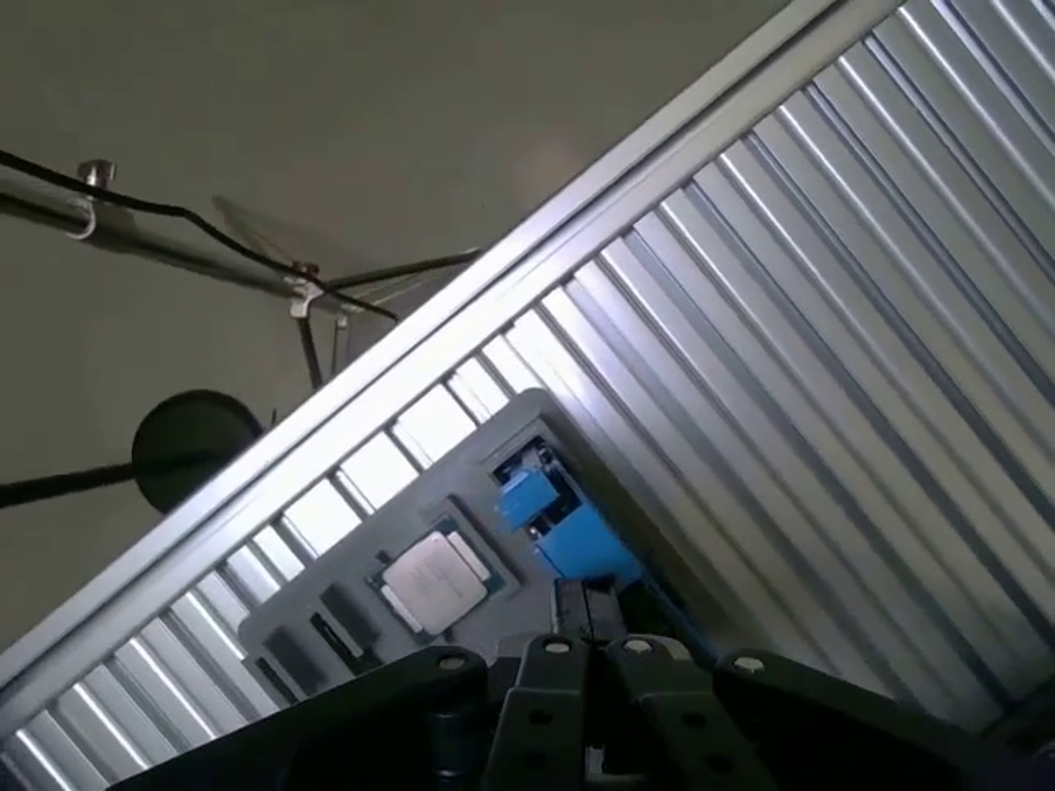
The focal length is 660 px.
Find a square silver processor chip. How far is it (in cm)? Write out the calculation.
Position in the image: (431, 577)
Edges: (409, 551), (462, 615)
Size in the image = sqrt((462 - 409)**2 + (615 - 551)**2) = 83 px
Physical size ~ 4.2 cm
Depth = focal length * physical size / size in the image = 660 * 4.2 / 83 = 33.4 cm
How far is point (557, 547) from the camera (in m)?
0.18
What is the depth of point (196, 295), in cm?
113.5
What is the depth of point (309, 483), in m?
0.34
